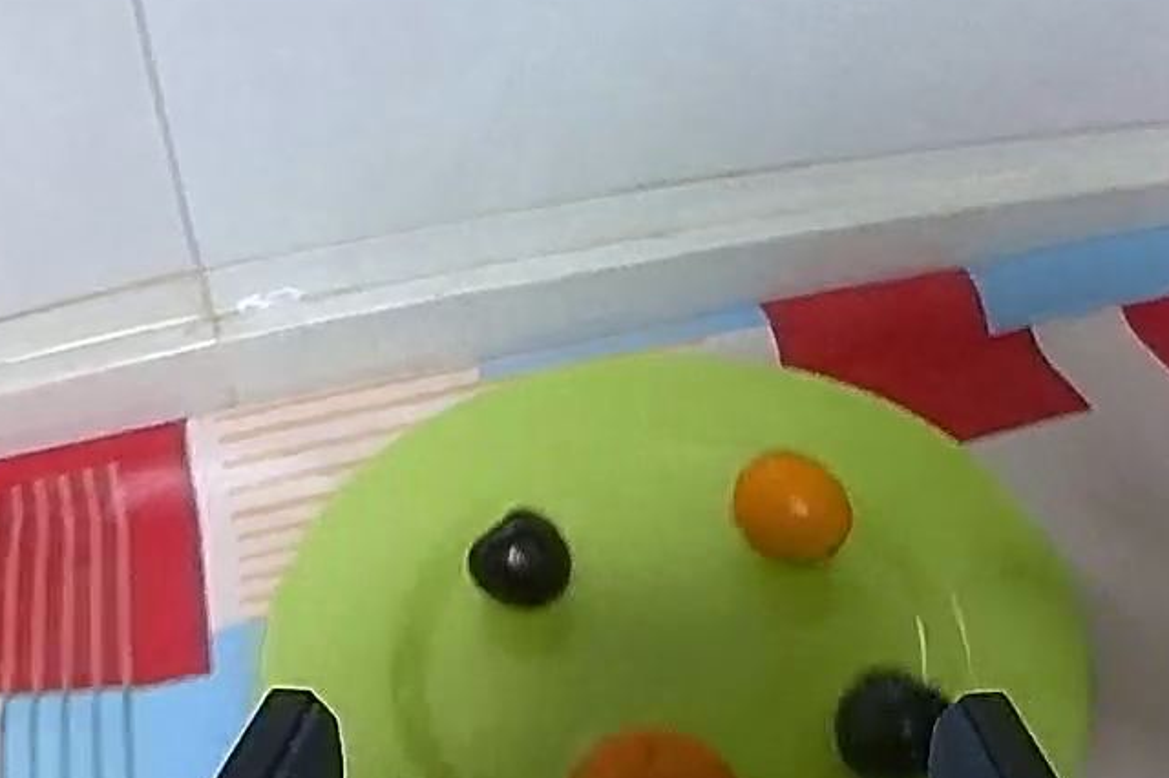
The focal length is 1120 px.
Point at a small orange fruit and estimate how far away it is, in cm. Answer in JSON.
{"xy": [795, 514], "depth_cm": 31.0}
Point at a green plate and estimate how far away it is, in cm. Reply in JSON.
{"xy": [470, 704], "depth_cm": 28.7}
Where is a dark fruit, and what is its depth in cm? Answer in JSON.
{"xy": [886, 720], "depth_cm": 25.5}
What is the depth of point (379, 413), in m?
0.362
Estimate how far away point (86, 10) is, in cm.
28.1
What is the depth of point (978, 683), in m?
0.282
